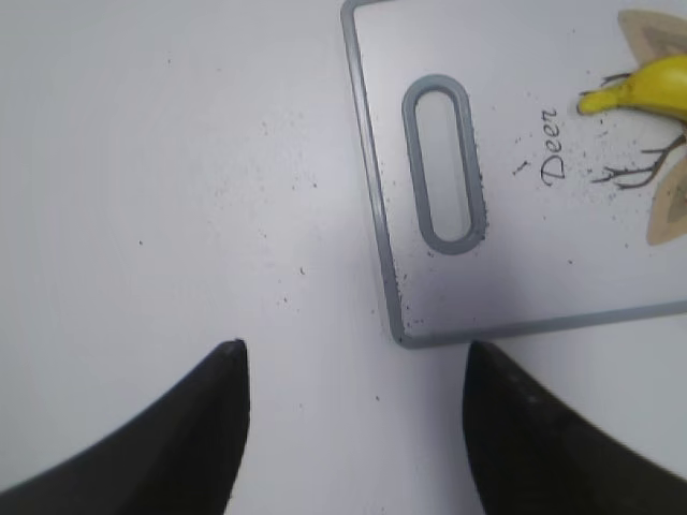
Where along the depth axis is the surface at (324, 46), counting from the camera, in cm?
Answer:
32.7 cm
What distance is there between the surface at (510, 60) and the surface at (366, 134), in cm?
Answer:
9.5 cm
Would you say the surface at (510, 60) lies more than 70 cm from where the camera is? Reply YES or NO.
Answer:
NO
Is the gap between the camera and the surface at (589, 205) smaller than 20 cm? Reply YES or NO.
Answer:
NO
